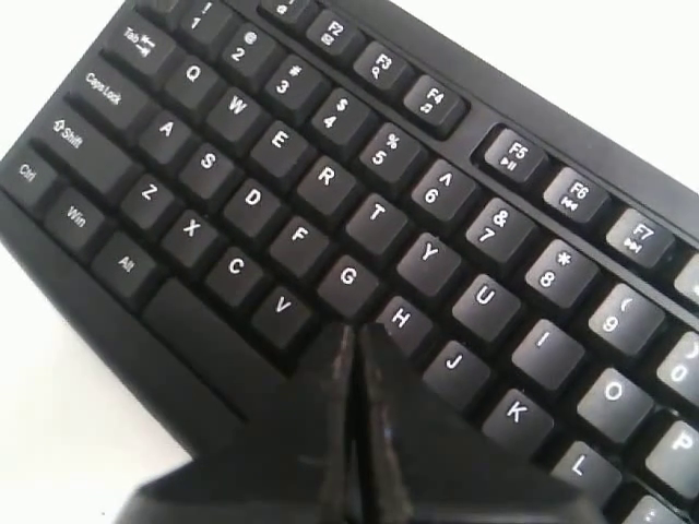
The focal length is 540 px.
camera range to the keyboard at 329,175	15.9 centimetres
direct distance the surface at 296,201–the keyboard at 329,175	1.3 centimetres
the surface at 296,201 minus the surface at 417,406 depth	8.1 centimetres
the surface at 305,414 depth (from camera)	7.7 centimetres
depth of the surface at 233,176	16.6 centimetres
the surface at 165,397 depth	16.5 centimetres
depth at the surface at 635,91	17.0 centimetres
